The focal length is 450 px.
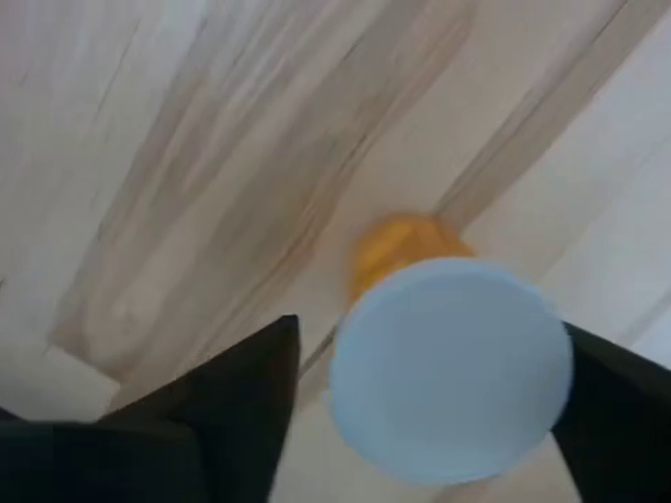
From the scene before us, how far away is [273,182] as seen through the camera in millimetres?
138

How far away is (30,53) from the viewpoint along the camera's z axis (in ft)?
0.42

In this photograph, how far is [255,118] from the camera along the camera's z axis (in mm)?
133

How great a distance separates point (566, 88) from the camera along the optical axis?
12.9cm

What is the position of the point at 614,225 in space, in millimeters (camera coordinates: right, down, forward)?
(91, -8, 141)

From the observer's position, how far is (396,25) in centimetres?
12.5

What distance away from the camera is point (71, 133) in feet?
0.44

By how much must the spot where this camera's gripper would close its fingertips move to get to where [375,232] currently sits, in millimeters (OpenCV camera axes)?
(-6, -26, 34)

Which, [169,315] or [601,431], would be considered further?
[169,315]

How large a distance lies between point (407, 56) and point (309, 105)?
1.23 inches

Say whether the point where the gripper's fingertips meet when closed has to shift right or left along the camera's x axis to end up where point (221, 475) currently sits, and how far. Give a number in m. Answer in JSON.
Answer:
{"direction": "left", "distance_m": 0.035}

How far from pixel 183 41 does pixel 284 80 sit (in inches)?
1.13

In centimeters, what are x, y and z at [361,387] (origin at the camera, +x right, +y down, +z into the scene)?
(0.5, 2.5, 8.4)

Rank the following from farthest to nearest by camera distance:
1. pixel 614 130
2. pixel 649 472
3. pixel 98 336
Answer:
pixel 98 336
pixel 614 130
pixel 649 472

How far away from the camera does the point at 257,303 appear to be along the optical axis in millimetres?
149

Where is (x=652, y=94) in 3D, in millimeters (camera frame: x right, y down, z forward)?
(96, -48, 129)

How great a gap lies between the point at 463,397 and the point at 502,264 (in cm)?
7.4

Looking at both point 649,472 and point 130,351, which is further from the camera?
point 130,351

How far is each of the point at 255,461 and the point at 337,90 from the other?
0.10 metres

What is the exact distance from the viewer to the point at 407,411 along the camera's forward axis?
0.08 metres

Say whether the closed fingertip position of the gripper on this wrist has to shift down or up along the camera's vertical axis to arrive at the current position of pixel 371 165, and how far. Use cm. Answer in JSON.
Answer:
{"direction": "up", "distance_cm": 4.6}

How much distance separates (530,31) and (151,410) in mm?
132

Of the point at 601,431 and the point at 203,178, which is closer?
the point at 601,431

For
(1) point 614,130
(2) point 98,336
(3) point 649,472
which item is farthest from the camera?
(2) point 98,336

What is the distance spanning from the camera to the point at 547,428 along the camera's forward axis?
0.276 feet

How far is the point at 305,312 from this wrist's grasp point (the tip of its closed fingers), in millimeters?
51
